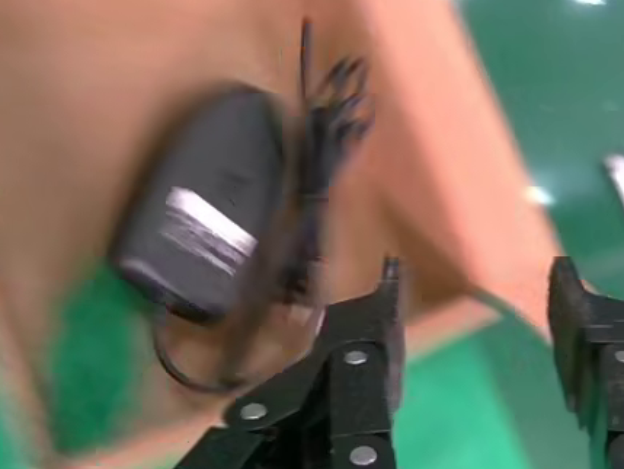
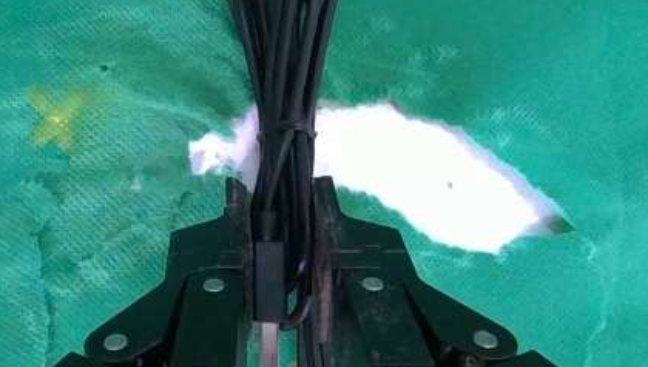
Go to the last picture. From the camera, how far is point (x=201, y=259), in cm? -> Estimated at 12.3 centimeters.
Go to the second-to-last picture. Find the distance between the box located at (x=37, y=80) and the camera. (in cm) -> Approximately 30.8 centimeters.
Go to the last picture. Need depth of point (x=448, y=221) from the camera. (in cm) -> I'd estimate 20.2 centimeters.
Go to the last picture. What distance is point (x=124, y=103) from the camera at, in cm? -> Estimated at 17.1 centimeters.
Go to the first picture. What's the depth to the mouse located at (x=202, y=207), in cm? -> That's 29.1 centimeters.
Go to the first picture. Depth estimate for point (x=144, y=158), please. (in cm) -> It's roughly 31.5 centimeters from the lens.
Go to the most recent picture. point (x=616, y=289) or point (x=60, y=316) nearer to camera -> Going with point (x=60, y=316).
